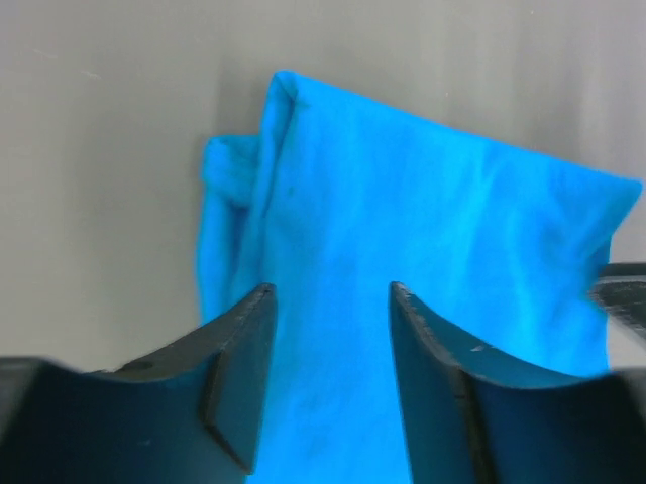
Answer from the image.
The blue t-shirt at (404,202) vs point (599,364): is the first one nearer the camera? Yes.
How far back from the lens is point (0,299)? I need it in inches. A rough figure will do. 6 in.
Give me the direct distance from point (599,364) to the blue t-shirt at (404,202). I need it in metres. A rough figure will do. 0.17 m.
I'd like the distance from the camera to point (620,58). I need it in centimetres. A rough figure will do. 30 cm.
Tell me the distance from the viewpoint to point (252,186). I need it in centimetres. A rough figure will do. 16 cm.
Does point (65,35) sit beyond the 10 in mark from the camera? No.
